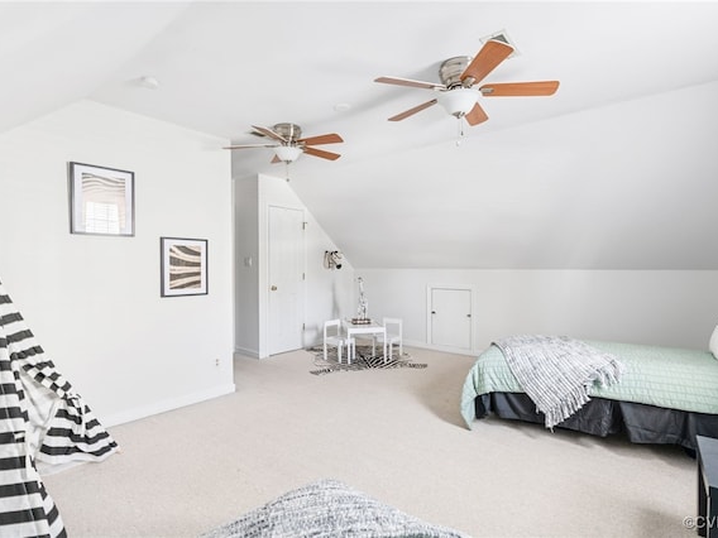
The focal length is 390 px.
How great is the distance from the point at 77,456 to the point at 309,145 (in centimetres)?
275

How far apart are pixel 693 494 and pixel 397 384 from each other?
2.43m

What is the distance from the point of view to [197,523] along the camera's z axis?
1.91m

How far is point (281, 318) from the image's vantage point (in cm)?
546

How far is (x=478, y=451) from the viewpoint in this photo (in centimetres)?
263

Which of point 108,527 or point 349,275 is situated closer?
point 108,527

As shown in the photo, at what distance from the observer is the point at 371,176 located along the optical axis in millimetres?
4543

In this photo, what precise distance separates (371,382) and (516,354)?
5.53 ft

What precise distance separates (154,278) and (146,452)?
1.39 m

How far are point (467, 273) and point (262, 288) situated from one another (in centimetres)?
278

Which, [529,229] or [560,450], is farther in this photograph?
[529,229]

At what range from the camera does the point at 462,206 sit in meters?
4.44

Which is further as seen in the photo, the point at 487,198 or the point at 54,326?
the point at 487,198

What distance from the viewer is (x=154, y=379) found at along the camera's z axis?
131 inches

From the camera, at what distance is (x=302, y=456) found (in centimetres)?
256

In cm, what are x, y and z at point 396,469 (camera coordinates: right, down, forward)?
(23, 123, 241)

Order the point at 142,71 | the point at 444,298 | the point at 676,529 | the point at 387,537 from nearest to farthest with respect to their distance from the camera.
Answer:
1. the point at 387,537
2. the point at 676,529
3. the point at 142,71
4. the point at 444,298

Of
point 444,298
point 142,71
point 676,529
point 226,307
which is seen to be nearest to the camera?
point 676,529

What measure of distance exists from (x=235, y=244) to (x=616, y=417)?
462cm

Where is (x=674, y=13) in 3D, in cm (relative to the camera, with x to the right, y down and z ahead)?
(149, -121, 187)

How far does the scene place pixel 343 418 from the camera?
10.5ft

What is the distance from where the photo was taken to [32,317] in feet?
8.80

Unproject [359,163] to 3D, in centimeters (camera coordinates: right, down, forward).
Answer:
(1, -119, 443)
